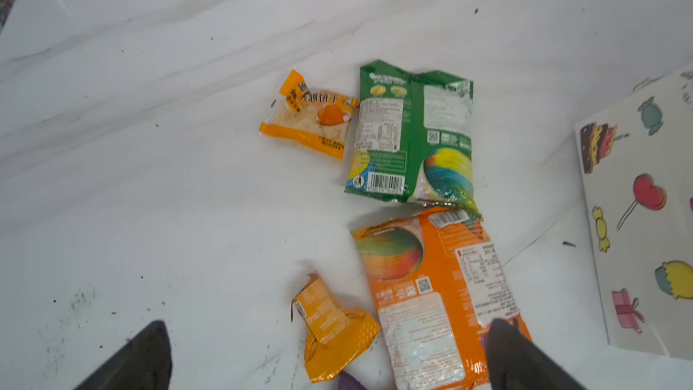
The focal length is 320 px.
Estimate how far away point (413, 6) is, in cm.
43.9
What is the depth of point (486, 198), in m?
0.34
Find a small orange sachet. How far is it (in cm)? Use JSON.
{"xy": [341, 330], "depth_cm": 27.9}
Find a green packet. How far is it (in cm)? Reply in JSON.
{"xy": [412, 148], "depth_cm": 32.9}
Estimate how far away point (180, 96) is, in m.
0.38
